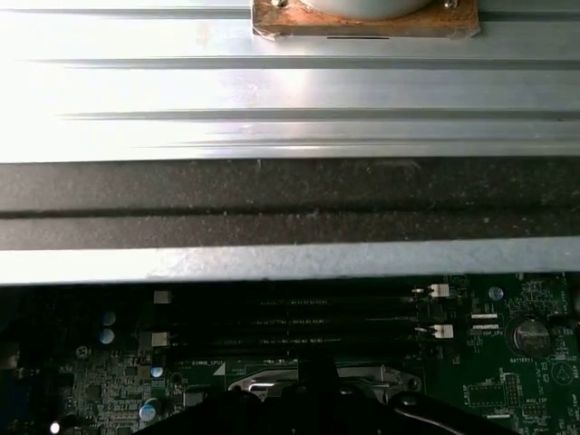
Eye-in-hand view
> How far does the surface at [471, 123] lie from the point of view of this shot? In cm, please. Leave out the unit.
24
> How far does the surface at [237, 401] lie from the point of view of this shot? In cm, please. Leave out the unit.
10
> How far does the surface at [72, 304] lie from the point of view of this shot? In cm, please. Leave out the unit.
19
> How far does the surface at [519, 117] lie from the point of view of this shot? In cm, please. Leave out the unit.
24
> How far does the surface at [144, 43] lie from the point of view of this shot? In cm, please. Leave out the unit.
25
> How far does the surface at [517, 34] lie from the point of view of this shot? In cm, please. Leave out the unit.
25
